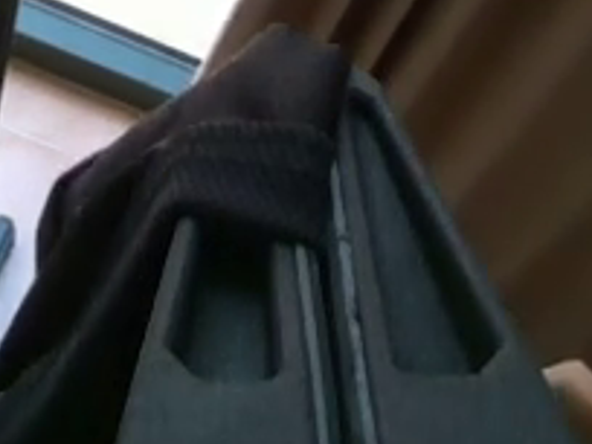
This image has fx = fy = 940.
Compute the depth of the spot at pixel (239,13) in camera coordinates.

About 103.1 centimetres.

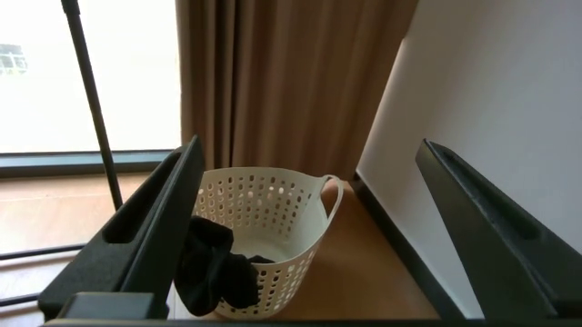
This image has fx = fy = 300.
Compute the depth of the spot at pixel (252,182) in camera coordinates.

About 97.5 centimetres.

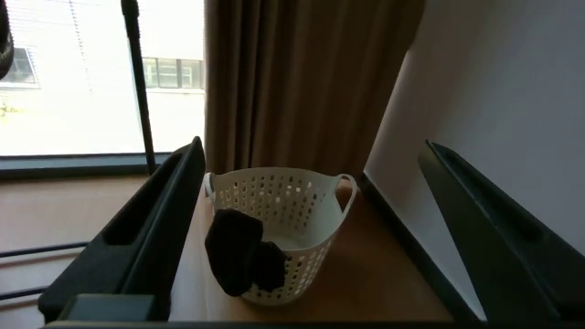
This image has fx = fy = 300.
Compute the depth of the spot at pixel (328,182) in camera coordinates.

About 103.4 centimetres.

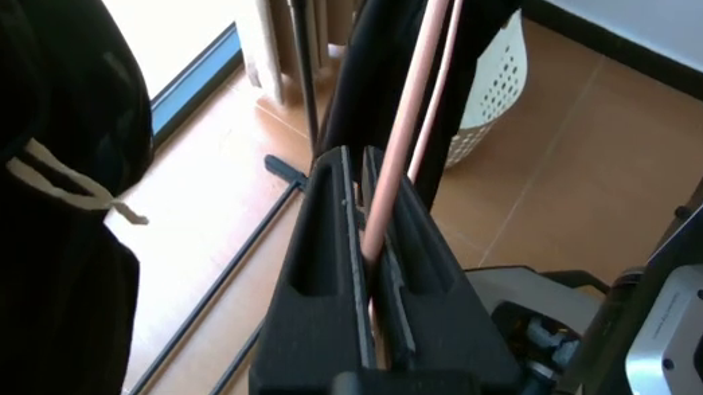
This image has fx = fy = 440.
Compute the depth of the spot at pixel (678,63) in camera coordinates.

About 138.3 centimetres.

